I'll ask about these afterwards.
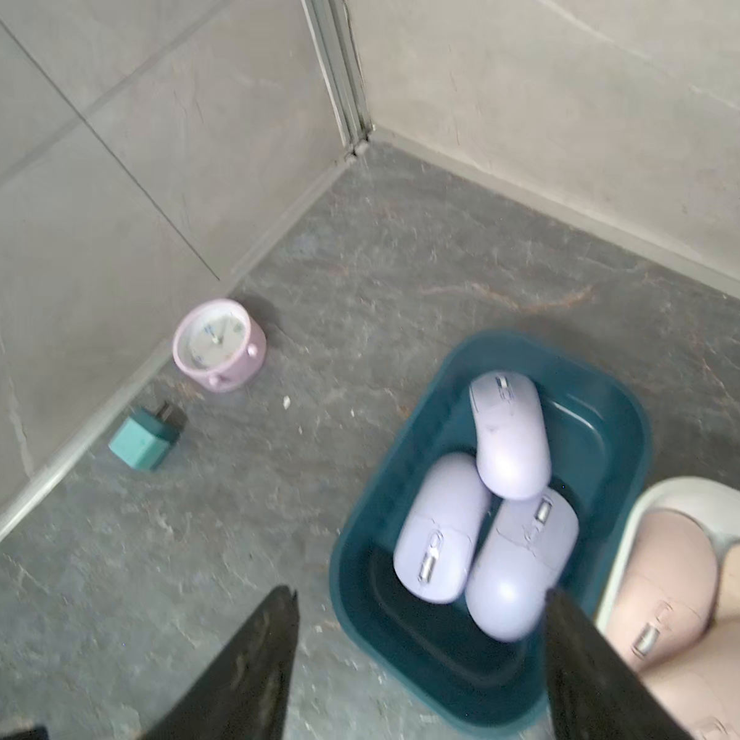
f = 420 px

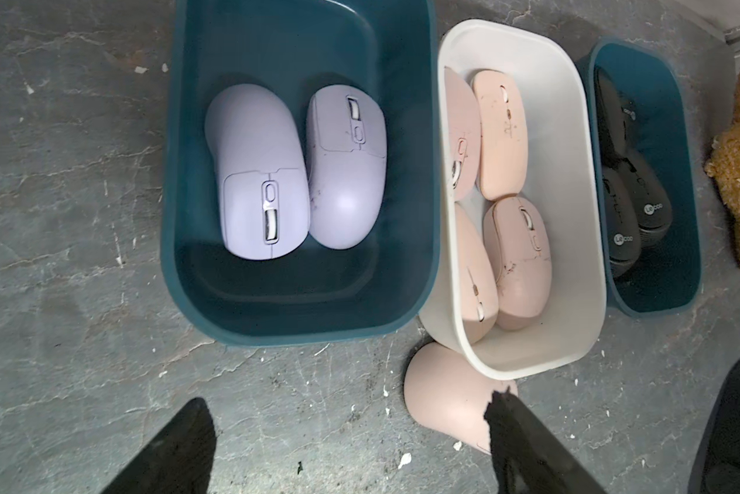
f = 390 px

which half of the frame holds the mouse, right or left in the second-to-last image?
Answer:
Right.
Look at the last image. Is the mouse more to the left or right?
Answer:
Left.
